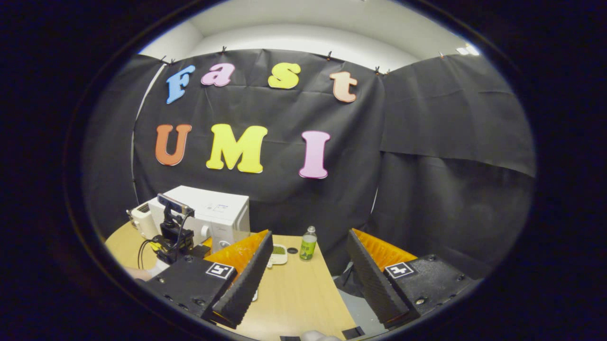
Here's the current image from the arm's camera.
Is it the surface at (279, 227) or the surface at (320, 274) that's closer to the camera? The surface at (320, 274)
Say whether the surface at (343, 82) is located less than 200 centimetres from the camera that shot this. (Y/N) Y
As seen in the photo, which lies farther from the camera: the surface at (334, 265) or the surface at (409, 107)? The surface at (334, 265)
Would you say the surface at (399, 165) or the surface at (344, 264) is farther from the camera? The surface at (344, 264)
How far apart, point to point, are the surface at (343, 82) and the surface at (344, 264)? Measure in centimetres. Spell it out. One hundred sixty-seven centimetres
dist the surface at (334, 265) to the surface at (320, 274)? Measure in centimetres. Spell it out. Seventy-four centimetres
